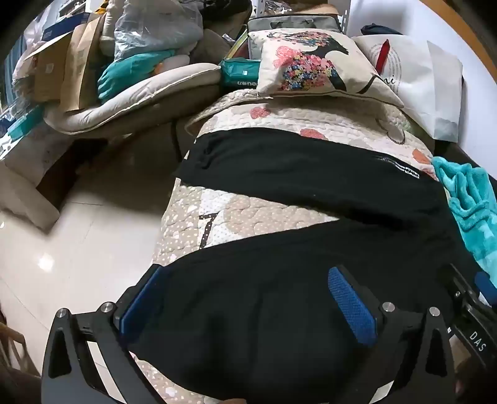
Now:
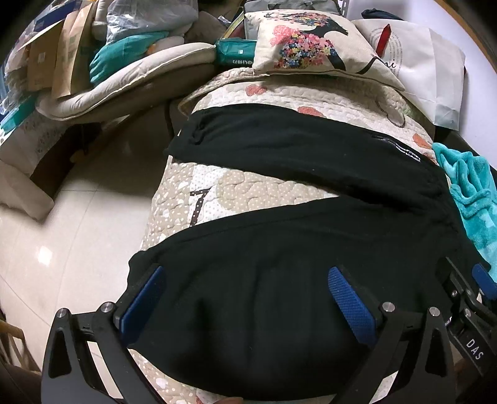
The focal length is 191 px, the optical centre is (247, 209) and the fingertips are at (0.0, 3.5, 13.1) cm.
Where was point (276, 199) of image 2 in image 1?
[279, 223]
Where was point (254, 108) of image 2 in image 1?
[258, 132]
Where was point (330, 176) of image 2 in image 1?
[330, 201]
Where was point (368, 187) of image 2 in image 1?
[367, 209]
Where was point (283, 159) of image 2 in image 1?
[286, 185]
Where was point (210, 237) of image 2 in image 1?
[217, 259]
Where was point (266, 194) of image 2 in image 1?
[271, 219]
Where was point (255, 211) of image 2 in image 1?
[260, 236]
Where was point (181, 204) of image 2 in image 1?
[191, 226]
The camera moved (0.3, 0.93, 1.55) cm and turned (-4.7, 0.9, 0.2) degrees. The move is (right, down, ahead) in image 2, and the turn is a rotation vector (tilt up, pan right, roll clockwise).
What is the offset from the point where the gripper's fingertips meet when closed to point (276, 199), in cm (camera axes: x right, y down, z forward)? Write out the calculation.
Match in image 1: (279, 223)
Lens distortion: small
With the camera's turn undone = (279, 223) rotated by (4.7, -0.9, -0.2) degrees = (276, 207)
Parallax in y = 207 - 199 = 8 px, too small to triangulate
Depth: about 19.6 cm
Right of the camera = (x - centre x) * depth / focal length = (276 - 247) * 19.6 / 191 = 3.0 cm
Down from the camera = (y - centre y) * depth / focal length = (199 - 209) * 19.6 / 191 = -1.0 cm
From the fingertips = (right, down, depth) - fingertips = (3.0, -1.0, 19.6) - (0.0, 3.5, 13.1) = (3.0, -4.5, 6.5) cm
Is that point where the fingertips would close? no
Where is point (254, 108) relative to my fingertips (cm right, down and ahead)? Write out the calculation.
Match in image 1: (258, 132)
Lens distortion: too large to triangulate
Depth: about 29.4 cm
Right of the camera: about 1.1 cm
Down from the camera: about -17.2 cm
From the fingertips = (right, down, depth) - fingertips = (1.1, -17.2, 29.4) - (0.0, 3.5, 13.1) = (1.1, -20.7, 16.3) cm
Is that point where the fingertips would close? no
